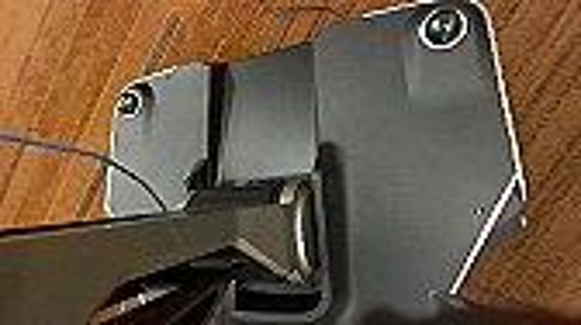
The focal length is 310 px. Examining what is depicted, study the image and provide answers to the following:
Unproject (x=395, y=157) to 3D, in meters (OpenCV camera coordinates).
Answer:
(0.138, -0.007, 0.405)

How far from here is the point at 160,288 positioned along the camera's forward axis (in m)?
0.253

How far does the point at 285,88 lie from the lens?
50.9 cm

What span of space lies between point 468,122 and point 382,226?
0.166 m

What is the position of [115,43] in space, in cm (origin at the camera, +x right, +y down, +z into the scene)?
(-54.7, -37.7, 98.2)

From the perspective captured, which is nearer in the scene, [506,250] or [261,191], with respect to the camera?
[261,191]

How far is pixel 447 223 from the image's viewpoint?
1.236 feet

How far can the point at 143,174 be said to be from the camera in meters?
0.544

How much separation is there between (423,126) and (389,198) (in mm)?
103

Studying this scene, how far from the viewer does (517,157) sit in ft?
1.155

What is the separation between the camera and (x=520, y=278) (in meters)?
0.572

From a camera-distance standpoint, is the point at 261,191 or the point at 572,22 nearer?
the point at 261,191

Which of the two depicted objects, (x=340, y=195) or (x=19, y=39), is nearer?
(x=340, y=195)

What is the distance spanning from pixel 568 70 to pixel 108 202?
0.880 meters

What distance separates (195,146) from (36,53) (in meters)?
1.017

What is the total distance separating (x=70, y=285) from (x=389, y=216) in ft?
1.111

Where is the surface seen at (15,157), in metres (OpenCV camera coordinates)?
(-0.995, -0.019, 1.132)

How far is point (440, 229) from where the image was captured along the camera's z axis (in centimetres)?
37.7

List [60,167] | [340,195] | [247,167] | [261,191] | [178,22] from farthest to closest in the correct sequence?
[60,167] > [178,22] > [247,167] > [340,195] > [261,191]

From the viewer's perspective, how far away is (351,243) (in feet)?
1.311

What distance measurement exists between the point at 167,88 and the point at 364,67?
338 mm

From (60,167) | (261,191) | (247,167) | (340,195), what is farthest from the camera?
(60,167)

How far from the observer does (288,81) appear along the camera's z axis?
20.06 inches
